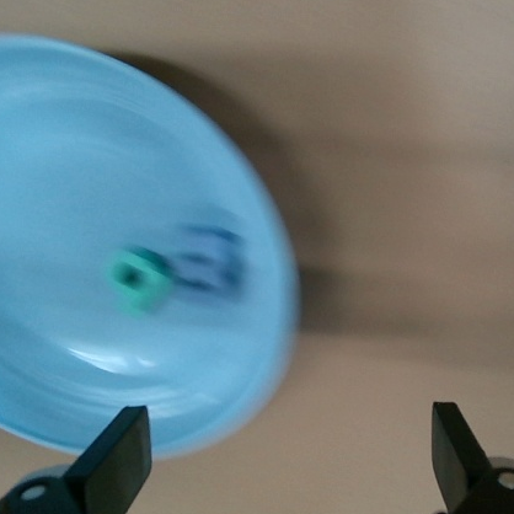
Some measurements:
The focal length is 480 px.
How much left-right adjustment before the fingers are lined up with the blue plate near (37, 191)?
Left 12 cm
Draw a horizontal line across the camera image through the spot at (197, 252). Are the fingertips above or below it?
Below
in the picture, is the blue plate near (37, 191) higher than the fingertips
Yes
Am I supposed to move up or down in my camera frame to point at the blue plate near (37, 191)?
Up
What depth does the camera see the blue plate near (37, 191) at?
21 cm
